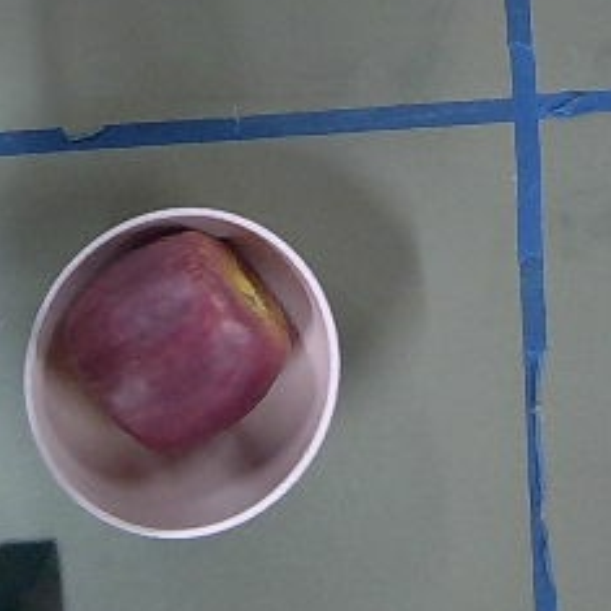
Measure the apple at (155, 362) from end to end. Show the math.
Real size ≈ 7.3 cm
Endpoints: (107, 415), (244, 265)
Size in the image = √((244 - 107)² + (415 - 265)²) = 203 px
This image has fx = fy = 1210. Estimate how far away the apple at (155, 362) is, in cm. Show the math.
Distance = focal length · real size / size in the image = 1210 · 7.3 / 203 = 43.5 cm
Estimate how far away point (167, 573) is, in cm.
50.7
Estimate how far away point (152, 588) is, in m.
0.508
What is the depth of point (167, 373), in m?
0.435
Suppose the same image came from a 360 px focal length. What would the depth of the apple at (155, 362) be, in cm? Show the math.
Distance = focal length · real size / size in the image = 360 · 7.3 / 203 = 12.9 cm
